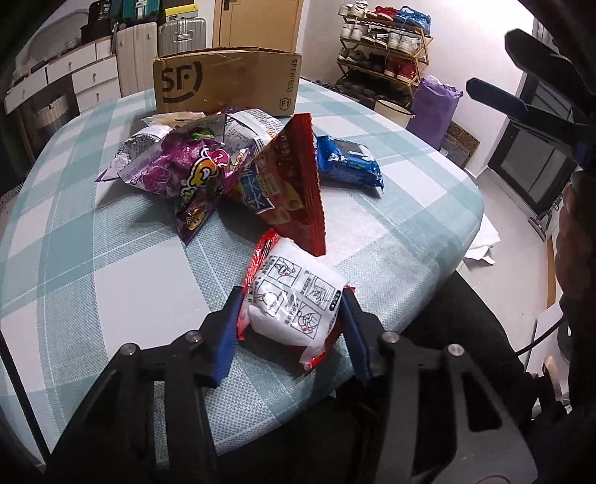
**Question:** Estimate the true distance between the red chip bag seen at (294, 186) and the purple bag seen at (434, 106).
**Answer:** 1.449 m.

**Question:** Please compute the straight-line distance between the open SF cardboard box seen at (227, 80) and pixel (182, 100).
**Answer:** 0.063 m.

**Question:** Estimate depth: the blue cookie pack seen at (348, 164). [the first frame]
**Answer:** 0.202 m.

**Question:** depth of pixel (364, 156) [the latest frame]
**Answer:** 0.213 m.

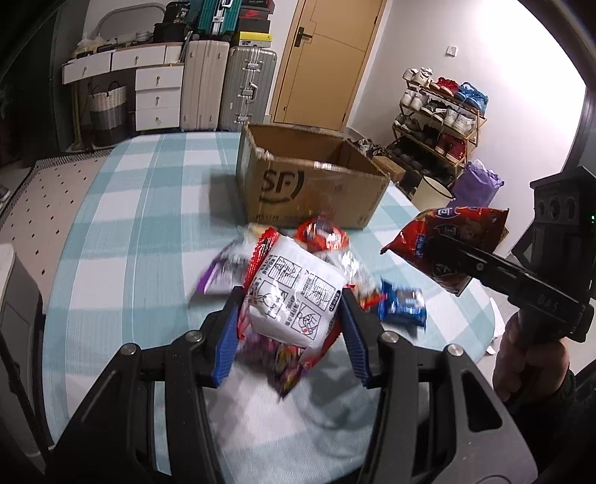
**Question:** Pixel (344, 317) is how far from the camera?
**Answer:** 0.104 m.

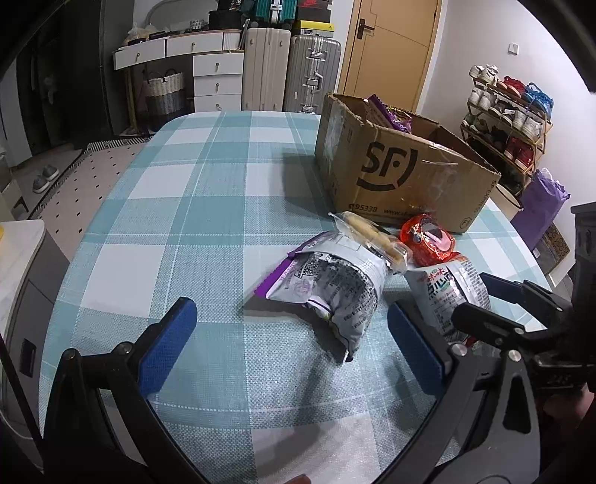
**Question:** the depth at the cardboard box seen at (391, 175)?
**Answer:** 0.194 m.

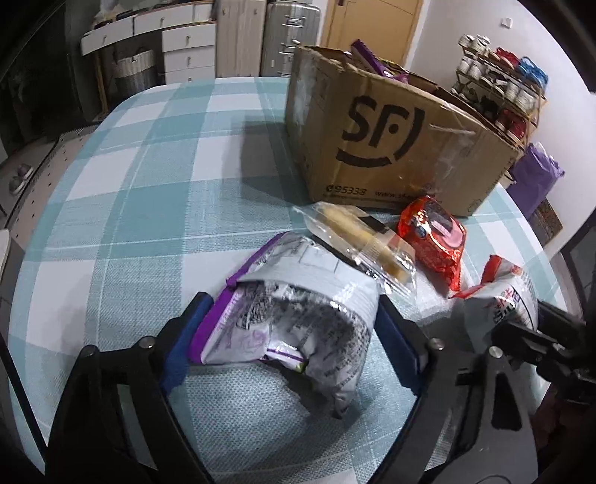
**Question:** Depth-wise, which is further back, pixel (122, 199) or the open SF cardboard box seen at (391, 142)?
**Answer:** Pixel (122, 199).

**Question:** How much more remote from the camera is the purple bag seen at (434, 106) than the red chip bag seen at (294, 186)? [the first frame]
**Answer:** 0.896 m.

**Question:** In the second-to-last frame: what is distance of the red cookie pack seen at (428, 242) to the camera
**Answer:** 0.196 m.

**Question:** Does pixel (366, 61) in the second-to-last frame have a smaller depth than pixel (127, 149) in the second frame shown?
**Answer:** Nope.

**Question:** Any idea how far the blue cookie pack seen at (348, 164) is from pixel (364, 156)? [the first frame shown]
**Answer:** 0.026 m.

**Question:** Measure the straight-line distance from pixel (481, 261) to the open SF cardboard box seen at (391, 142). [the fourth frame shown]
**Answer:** 0.159 m.

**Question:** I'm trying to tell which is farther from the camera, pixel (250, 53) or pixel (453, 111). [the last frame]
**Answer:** Pixel (250, 53).

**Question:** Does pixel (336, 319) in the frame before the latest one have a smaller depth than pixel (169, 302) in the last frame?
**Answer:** Nope.

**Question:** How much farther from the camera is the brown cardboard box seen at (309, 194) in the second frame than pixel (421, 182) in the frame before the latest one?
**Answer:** 0.100 m.

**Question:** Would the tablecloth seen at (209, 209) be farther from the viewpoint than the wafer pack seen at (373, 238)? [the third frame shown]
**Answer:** Yep.

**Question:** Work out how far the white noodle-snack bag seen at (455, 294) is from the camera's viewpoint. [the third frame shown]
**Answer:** 0.133 m.

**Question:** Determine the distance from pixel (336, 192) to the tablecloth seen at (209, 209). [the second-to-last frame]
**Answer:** 0.135 m.

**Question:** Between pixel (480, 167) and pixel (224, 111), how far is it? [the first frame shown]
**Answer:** 1.660 m.

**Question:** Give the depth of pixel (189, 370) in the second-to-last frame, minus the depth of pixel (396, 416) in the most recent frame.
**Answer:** 0.030 m.

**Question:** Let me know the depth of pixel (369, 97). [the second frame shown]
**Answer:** 2.136 m.

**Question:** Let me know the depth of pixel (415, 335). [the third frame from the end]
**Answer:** 0.245 m.

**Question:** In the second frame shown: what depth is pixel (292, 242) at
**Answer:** 0.126 m.

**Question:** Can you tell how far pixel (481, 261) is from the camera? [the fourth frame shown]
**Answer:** 0.170 m.

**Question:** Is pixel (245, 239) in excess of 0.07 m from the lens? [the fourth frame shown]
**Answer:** Yep.

